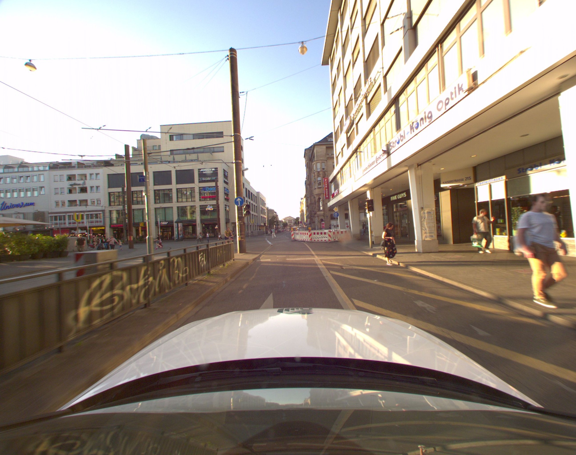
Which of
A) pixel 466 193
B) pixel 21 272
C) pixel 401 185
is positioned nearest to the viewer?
pixel 21 272

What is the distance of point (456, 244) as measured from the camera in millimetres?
12135

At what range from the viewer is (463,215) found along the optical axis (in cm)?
1276

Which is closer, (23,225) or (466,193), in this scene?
(466,193)

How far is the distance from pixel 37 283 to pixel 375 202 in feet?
58.6

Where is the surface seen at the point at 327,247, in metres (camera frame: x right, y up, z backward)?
(2.70, -1.57, -16.40)

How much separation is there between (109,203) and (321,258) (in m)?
62.5

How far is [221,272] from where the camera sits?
718 cm

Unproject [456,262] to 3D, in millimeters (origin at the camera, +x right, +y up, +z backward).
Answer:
(5617, -1222, -7377)

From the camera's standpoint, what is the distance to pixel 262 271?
770 cm

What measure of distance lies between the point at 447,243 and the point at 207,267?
44.2 ft

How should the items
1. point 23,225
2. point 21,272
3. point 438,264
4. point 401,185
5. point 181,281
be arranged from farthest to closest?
1. point 23,225
2. point 401,185
3. point 21,272
4. point 438,264
5. point 181,281

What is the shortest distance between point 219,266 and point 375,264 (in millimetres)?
5973

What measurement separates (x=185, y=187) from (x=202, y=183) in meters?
4.17

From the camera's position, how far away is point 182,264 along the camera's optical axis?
523 cm

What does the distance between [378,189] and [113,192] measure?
203 ft

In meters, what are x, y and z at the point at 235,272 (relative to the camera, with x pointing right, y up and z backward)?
(-1.93, -1.53, -7.31)

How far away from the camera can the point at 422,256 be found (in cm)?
907

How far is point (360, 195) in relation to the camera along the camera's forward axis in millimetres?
19829

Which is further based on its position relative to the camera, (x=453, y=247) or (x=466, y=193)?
(x=466, y=193)

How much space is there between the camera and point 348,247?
1548 cm

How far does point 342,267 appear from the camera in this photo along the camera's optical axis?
814 cm

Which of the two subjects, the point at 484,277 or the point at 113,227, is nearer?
the point at 484,277
